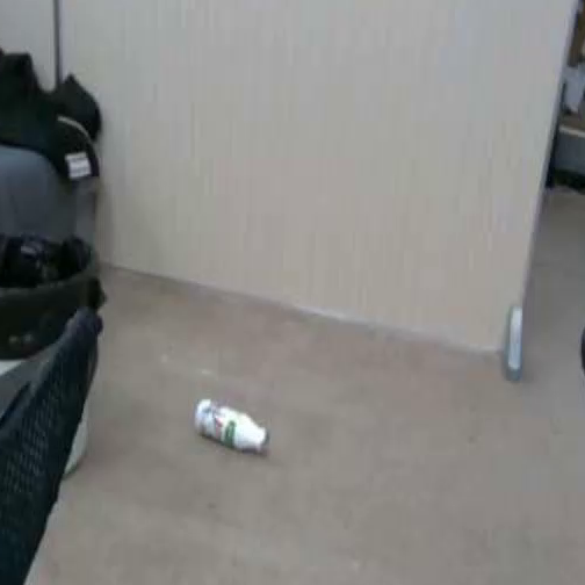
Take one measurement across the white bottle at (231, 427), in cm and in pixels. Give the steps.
Physical size ≈ 14.3 cm
Edge pixels: (195, 413), (267, 442)
Apparent size = √((267 - 195)² + (442 - 413)²) = 78 px
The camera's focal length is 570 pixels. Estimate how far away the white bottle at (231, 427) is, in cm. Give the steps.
Distance from the camera = focal length · physical size / apparent size = 570 · 14.3 / 78 = 104.5 cm
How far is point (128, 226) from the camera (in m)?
1.678
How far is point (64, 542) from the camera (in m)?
0.822
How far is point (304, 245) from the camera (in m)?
1.593
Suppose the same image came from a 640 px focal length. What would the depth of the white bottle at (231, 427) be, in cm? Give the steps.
Distance from the camera = focal length · physical size / apparent size = 640 · 14.3 / 78 = 117.3 cm
